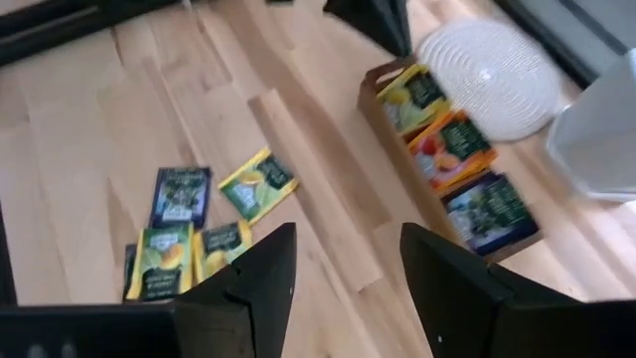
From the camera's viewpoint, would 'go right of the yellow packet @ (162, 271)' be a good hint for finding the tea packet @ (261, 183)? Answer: Yes
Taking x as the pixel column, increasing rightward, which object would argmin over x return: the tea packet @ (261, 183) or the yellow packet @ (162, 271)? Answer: The yellow packet
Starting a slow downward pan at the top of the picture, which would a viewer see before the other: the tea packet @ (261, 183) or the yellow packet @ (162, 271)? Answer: The tea packet
